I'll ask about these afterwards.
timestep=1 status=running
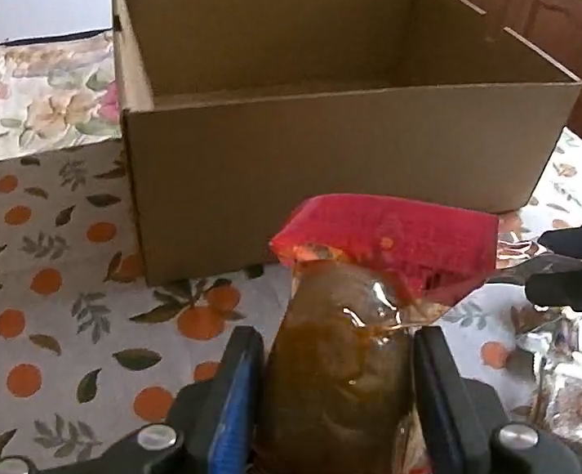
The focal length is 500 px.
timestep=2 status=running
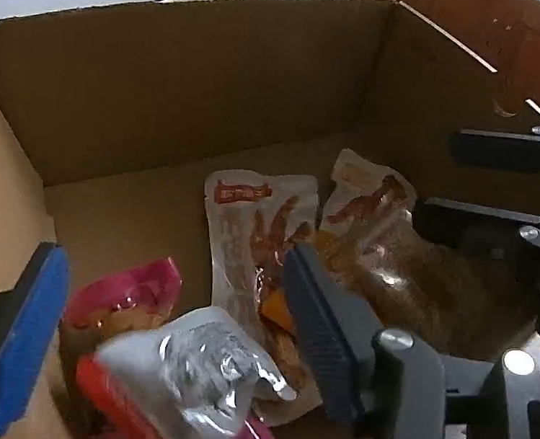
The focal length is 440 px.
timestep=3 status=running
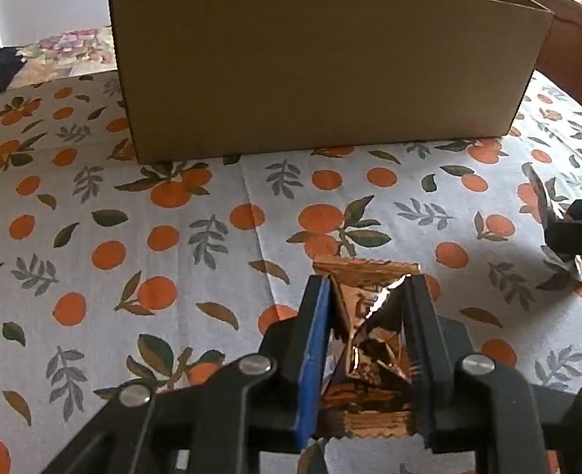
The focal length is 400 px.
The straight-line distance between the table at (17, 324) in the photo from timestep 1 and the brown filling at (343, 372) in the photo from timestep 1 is 9.3 in.
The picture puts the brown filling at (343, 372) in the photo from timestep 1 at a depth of 4.2 in.
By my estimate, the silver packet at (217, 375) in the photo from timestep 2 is 7.1 in from the camera.
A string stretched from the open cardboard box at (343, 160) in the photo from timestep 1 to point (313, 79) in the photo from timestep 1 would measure 9.8 in.
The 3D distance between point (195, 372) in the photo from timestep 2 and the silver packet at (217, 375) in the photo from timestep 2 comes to 0.4 in.
